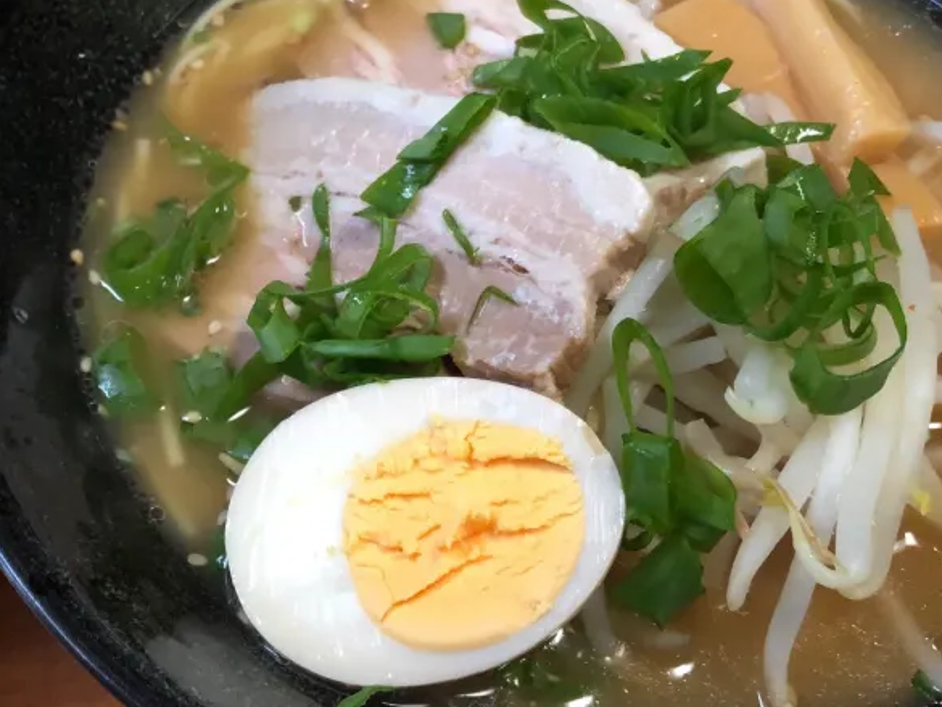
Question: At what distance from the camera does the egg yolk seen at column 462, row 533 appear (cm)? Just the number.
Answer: 21.9

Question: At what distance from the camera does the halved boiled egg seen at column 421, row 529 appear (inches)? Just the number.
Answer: 8.6

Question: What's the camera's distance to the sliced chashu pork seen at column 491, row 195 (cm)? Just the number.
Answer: 25.6

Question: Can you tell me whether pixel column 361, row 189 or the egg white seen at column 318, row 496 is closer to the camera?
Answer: egg white seen at column 318, row 496

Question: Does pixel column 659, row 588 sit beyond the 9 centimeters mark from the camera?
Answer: Yes

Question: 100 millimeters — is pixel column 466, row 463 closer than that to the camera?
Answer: No

